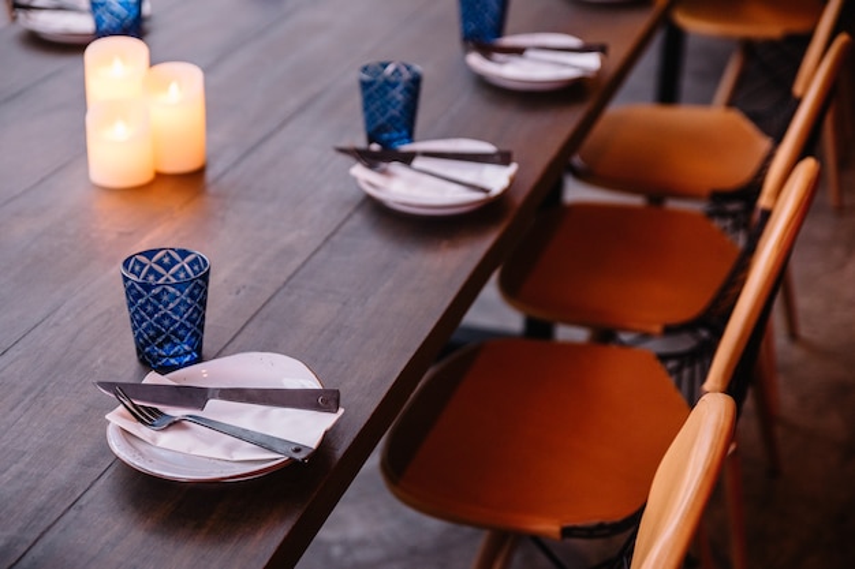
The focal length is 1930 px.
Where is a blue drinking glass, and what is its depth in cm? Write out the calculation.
Position in the image: (167, 304)
Edges: (164, 249), (170, 370)
Apparent span = √((170 − 164)² + (370 − 249)²) = 121 px
Real span ≈ 11.2 cm
Depth = focal length × real span / apparent span = 1930 × 11.2 / 121 = 178.6 cm
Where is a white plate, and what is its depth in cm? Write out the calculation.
Position in the image: (213, 377)
Edges: (139, 470), (298, 360)
Apparent span = √((298 − 139)² + (470 − 360)²) = 193 px
Real span ≈ 16.7 cm
Depth = focal length × real span / apparent span = 1930 × 16.7 / 193 = 167.0 cm
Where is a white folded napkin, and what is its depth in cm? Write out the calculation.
Position in the image: (230, 415)
Edges: (107, 418), (331, 426)
Apparent span = √((331 − 107)² + (426 − 418)²) = 224 px
Real span ≈ 19.7 cm
Depth = focal length × real span / apparent span = 1930 × 19.7 / 224 = 169.7 cm
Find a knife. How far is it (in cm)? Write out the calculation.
Position in the image: (224, 395)
Edges: (96, 384), (336, 400)
Apparent span = √((336 − 96)² + (400 − 384)²) = 241 px
Real span ≈ 21.5 cm
Depth = focal length × real span / apparent span = 1930 × 21.5 / 241 = 172.2 cm
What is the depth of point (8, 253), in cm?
201.0
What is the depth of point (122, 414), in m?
1.69
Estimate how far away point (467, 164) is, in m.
2.23
